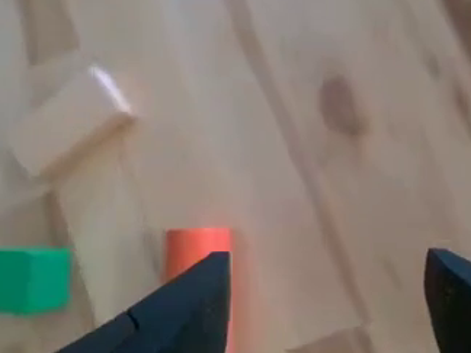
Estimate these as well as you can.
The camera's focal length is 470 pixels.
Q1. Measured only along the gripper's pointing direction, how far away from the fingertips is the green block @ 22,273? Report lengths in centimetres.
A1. 9.7cm

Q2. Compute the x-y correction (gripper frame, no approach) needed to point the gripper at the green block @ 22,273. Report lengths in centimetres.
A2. left by 13.6cm, then down by 6.0cm

